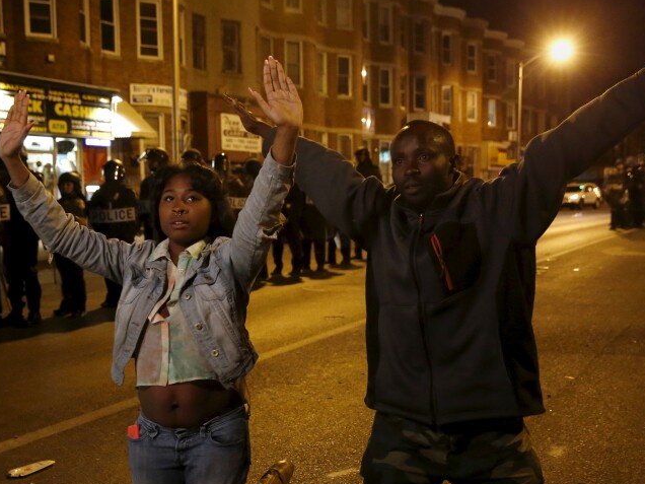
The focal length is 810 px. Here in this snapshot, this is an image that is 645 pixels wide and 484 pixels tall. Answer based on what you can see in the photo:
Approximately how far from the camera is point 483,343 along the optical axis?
2.67 meters

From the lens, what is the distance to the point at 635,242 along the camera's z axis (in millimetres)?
19937

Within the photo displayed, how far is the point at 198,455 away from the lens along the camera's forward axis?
275 centimetres

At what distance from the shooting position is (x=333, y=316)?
9874 millimetres

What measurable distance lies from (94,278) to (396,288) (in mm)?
12432

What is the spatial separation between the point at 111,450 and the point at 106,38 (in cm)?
2286

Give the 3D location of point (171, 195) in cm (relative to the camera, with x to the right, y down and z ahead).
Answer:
(-54, -17, 291)

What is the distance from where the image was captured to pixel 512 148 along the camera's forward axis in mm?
49724

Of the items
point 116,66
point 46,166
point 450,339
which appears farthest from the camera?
point 116,66

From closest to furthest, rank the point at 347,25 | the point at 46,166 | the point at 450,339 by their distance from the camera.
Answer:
the point at 450,339, the point at 46,166, the point at 347,25

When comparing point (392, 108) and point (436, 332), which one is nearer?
point (436, 332)

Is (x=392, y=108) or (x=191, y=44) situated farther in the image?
(x=392, y=108)

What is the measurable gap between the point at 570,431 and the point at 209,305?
3.37m

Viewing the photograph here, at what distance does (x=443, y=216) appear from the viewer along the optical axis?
276 centimetres

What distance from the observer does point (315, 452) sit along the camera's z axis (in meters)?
4.93

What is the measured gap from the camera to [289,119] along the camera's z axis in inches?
106

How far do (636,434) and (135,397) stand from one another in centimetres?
366

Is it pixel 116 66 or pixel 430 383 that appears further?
pixel 116 66

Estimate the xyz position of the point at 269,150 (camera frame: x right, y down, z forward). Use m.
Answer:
(-0.19, -0.32, 2.84)

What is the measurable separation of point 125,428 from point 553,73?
66012mm

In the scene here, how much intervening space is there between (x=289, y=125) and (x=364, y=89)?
1601 inches

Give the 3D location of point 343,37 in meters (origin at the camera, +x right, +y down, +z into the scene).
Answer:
(0.99, -9.80, 38.59)

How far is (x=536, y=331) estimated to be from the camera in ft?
28.8
